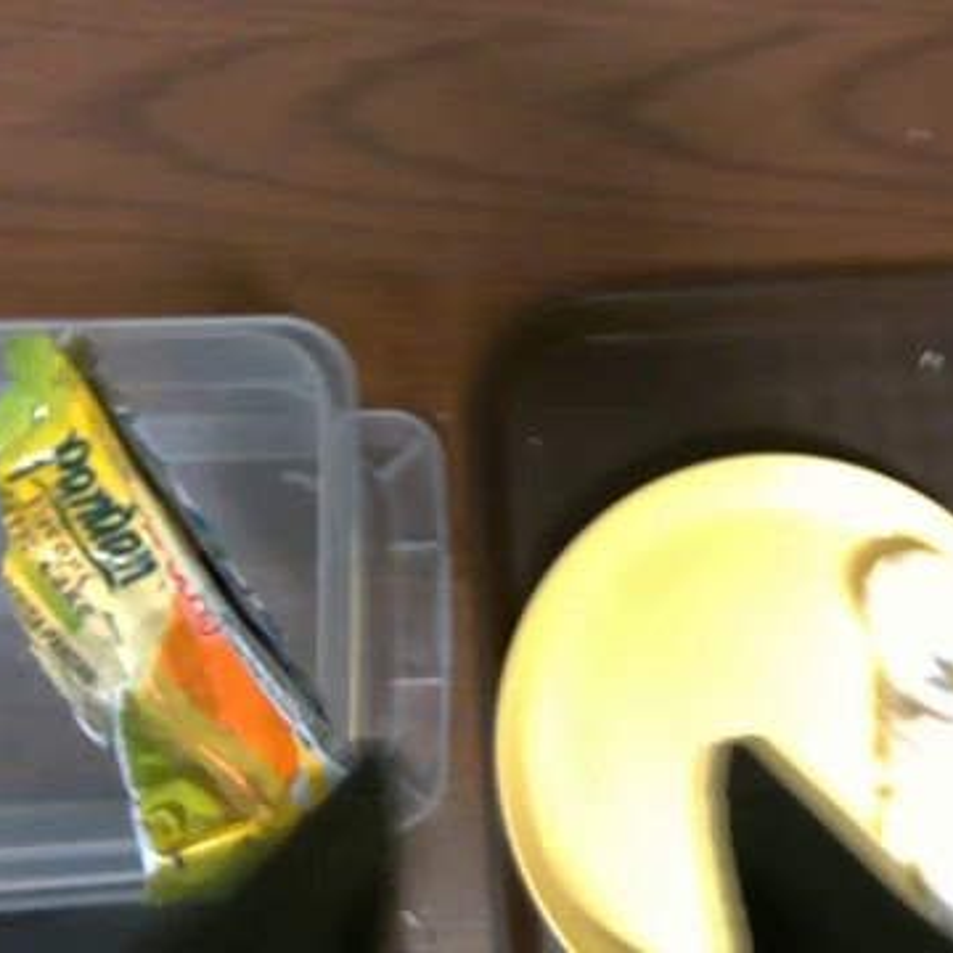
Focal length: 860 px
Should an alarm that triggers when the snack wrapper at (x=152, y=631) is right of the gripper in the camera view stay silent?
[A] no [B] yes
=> [B] yes
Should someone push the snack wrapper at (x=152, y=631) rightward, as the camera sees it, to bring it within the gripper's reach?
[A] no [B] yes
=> [B] yes
